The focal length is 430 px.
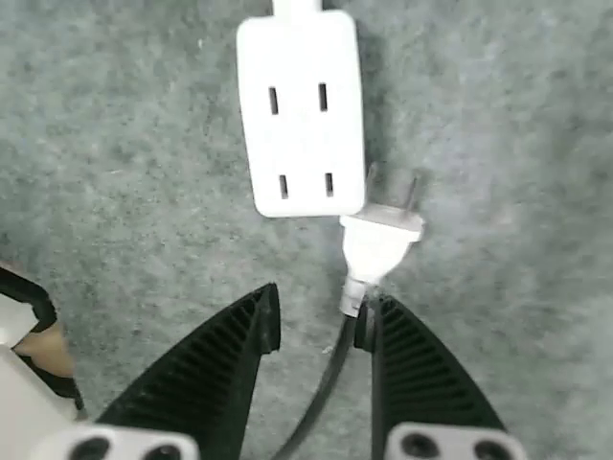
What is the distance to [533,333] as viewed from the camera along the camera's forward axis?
154 millimetres

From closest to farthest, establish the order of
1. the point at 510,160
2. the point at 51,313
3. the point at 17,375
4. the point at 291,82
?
the point at 291,82 → the point at 510,160 → the point at 17,375 → the point at 51,313

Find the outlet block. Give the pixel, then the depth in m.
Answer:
(302, 116), 0.106 m

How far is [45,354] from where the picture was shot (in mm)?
181

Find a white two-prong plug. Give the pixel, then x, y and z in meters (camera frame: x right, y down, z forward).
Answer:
[384,235], at (0.020, 0.001, 0.126)

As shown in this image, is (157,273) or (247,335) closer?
(247,335)

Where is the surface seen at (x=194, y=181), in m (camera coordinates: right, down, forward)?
(-0.039, -0.016, 0.140)

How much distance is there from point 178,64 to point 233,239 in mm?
57

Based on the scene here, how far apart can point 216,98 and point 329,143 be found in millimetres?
41

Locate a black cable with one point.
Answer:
(330, 375)

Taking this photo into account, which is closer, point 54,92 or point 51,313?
point 54,92

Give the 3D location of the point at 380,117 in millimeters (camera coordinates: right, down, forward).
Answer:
(19, -32, 124)

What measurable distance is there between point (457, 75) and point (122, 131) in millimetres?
100

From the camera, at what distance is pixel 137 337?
0.176 meters

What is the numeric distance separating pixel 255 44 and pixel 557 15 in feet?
0.247

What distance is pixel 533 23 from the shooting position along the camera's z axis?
109 mm

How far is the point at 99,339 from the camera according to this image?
0.178 meters

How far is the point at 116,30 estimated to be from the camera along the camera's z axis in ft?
0.395

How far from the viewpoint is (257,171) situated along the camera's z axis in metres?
0.114

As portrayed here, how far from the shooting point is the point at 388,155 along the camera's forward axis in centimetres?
12.9
